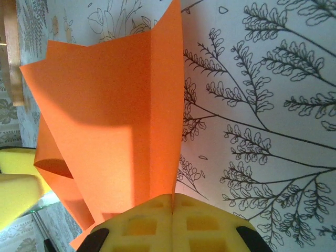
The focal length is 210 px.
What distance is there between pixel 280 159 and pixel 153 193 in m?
0.071

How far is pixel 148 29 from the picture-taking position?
10.7 centimetres

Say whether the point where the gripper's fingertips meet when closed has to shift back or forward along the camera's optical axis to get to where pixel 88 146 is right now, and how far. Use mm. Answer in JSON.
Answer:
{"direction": "forward", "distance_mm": 17}

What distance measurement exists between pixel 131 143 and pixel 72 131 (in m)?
0.032

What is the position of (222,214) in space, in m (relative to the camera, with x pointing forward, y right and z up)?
(0.070, 0.018, -0.030)

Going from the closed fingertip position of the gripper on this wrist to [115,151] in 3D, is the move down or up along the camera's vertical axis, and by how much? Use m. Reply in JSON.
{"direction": "up", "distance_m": 0.022}

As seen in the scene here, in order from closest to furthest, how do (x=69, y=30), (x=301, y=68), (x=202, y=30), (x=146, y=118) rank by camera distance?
(x=301, y=68) → (x=202, y=30) → (x=146, y=118) → (x=69, y=30)

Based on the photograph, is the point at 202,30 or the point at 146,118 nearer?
the point at 202,30

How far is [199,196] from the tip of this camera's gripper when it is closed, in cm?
1.5

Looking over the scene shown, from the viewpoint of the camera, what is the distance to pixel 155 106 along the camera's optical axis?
10.3cm

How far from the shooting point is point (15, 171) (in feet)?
0.566

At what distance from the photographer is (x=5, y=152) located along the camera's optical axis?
0.563 ft

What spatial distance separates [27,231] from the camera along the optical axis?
0.621m

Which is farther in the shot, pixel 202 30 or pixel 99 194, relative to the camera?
pixel 99 194

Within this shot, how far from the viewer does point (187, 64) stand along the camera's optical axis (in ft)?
0.302

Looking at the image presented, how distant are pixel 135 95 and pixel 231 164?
5.6 cm

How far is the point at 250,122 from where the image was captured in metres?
0.075

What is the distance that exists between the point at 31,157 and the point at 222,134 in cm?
16.6

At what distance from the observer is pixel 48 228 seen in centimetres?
43.6

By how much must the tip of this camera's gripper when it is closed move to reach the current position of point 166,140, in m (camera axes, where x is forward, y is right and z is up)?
(0.006, -0.003, 0.028)

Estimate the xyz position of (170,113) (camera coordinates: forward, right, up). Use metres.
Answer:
(0.095, 0.001, 0.006)

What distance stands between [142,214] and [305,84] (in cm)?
6.7

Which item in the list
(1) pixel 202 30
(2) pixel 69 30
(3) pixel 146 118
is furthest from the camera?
(2) pixel 69 30

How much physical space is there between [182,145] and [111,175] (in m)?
0.045

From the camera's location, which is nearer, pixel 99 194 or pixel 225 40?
pixel 225 40

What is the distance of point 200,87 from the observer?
0.089m

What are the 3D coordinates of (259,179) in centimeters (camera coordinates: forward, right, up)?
(7.6, 3.3, -2.0)
